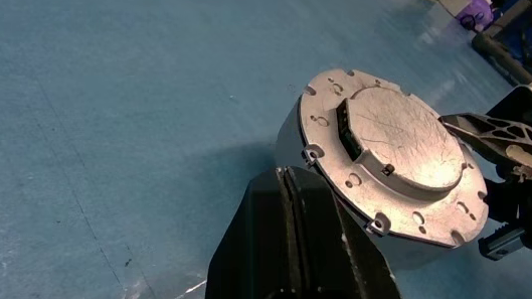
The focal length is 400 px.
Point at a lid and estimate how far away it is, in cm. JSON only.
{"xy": [392, 150], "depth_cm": 14.6}
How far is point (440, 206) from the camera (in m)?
0.149
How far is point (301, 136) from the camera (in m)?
0.146
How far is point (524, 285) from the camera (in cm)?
28.2
